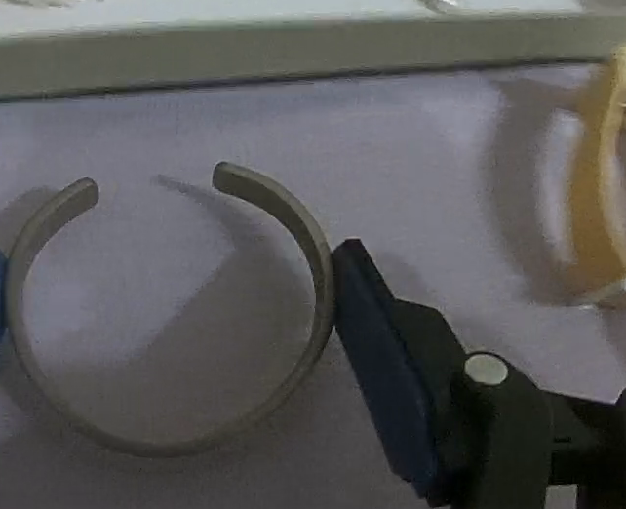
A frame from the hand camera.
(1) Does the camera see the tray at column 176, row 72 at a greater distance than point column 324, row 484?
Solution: yes
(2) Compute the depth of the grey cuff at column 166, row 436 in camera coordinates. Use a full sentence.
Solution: The grey cuff at column 166, row 436 is at a depth of 116 millimetres.
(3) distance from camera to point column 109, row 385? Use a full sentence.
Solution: The photo places point column 109, row 385 at a depth of 118 millimetres.
